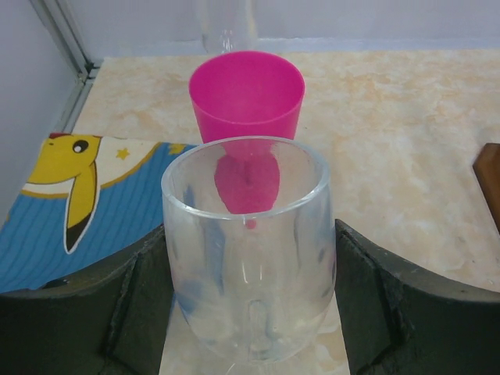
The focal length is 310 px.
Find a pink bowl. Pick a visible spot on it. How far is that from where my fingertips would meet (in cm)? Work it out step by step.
Where the fingertips would meet: at (255, 227), depth: about 14.9 cm
Pink bowl: at (247, 93), depth: about 25.6 cm
Ahead = object depth - fingertip depth = 25.6 - 14.9 = 10.7 cm
Right of the fingertips: about -0.7 cm
Down from the fingertips: about -9.9 cm
Distance = sqrt(ahead^2 + right^2 + down^2) = sqrt(10.7^2 + (-0.7)^2 + (-9.9)^2) = 14.6 cm
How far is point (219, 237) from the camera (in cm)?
8.9
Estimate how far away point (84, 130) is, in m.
0.43
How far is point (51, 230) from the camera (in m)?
0.32
